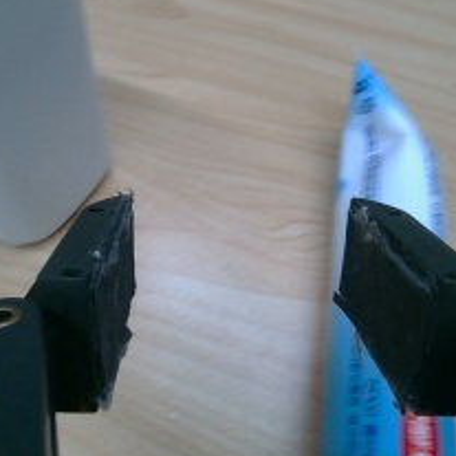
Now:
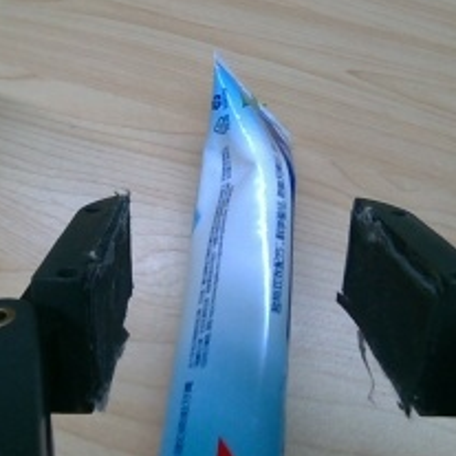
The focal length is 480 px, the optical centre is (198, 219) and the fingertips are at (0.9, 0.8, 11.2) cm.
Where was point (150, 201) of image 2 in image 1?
[285, 181]
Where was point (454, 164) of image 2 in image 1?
out of view
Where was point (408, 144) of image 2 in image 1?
out of view
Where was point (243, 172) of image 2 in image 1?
[391, 144]
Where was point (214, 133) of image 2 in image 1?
[355, 115]
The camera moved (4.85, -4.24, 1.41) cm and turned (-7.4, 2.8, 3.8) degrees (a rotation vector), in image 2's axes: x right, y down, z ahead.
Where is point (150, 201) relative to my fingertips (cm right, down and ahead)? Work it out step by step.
Match in image 1: (285, 181)
Lens distortion: small
Corrected for the turn = (285, 181) rotated by (7.4, -2.8, -3.8) degrees = (258, 113)
Shift in x = 258 - 150 = 108 px
Pixels from centre = 258 - 198 = 60 px
Depth = (focal length × move right - pixels from centre × move ahead) / shift = (480 × 4.85 - 60 × 1.41) / 108 = (2328 - 84.6) / 108 = 2243.4 / 108 = 20.8 cm
Right of the camera = (x - centre x) × depth / focal length = (150 - 198) × 20.8 / 480 = -2.1 cm
Down from the camera = (y - centre y) × depth / focal length = (201 - 219) × 20.8 / 480 = -0.8 cm
From the fingertips = (right, down, depth) - fingertips = (-2.1, -0.8, 20.8) - (0.9, 0.8, 11.2) = (-3.0, -1.6, 9.6) cm
Is that point where the fingertips would close? no
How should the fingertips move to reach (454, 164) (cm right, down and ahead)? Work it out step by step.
Match in image 1: out of view, so can't triangulate
Estimated depth ≈ 22.4 cm
Right of the camera ≈ 12.1 cm
Down from the camera ≈ -2.6 cm
From the fingertips = (right, down, depth) - fingertips = (12.1, -2.6, 22.4) - (0.9, 0.8, 11.2) = (11.2, -3.4, 11.2) cm
Is that point where the fingertips would close? no
